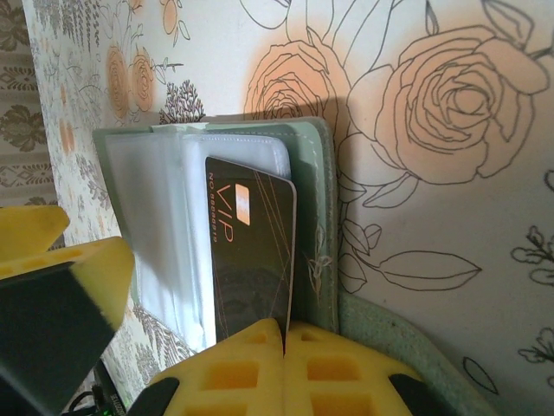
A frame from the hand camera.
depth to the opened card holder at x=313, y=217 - 8 cm
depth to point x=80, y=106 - 27 cm
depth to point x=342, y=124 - 8 cm
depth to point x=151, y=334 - 23 cm
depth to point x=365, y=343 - 8 cm
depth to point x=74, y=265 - 12 cm
